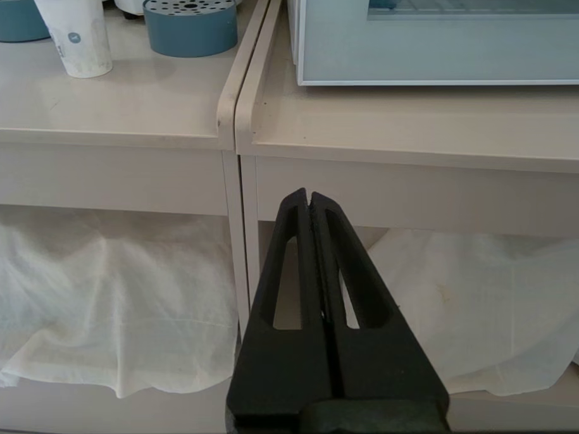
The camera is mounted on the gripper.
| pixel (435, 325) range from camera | 681 mm |
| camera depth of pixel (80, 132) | 381 mm |
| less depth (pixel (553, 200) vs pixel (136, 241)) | pixel (553, 200) |
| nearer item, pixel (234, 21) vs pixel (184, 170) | pixel (184, 170) |
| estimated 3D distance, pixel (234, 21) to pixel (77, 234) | 422 mm |
